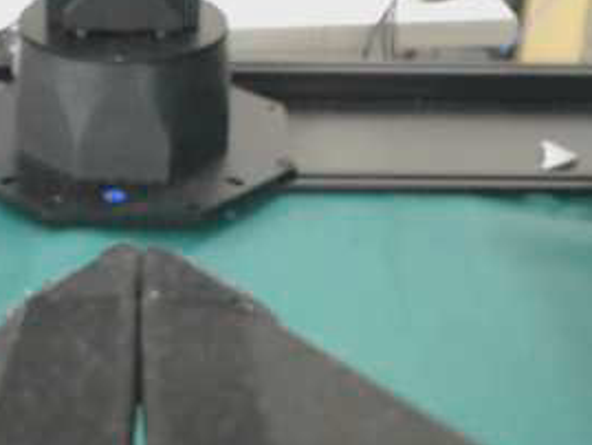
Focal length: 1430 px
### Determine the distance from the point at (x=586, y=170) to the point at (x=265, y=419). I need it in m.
Looks like 0.786m.

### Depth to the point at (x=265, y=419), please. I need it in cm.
Roughly 10.5cm.

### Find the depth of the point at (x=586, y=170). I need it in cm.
87.1cm from the camera.

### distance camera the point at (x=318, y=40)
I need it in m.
Roughly 1.082m from the viewpoint.

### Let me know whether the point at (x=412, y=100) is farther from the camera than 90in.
Nope.

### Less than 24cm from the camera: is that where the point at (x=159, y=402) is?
Yep.

